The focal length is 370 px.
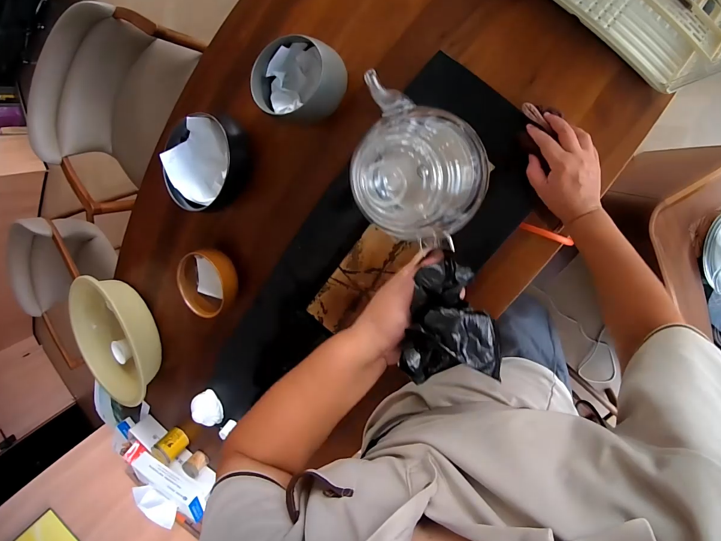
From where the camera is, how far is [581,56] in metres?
0.420

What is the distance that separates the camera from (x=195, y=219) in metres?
0.720

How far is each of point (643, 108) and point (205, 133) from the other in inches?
31.09

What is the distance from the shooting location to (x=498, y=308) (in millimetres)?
564

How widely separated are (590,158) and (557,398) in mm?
337

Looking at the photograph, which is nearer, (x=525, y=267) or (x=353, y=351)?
(x=353, y=351)

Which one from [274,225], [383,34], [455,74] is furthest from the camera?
[274,225]

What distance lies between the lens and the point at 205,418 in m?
0.754

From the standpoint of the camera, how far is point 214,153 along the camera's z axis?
66.3 centimetres

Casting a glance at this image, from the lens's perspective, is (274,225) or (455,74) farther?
(274,225)

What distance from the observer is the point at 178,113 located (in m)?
0.688

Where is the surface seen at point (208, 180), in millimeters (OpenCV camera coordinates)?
(-298, -164, 656)

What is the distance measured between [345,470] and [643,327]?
32.7 centimetres

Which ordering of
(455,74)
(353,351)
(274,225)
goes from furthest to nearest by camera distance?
(274,225)
(455,74)
(353,351)

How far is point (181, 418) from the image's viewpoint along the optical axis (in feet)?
3.191

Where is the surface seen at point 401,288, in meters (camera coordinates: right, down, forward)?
(0.037, 0.016, 0.336)

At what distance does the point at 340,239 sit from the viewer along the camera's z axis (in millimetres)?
597

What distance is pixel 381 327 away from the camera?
331 millimetres

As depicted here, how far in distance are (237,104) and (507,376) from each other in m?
0.665

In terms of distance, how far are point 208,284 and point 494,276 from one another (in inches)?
21.91

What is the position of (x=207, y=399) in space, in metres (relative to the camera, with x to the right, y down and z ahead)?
(-0.370, 0.303, 0.781)

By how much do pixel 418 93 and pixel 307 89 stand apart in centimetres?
18.9
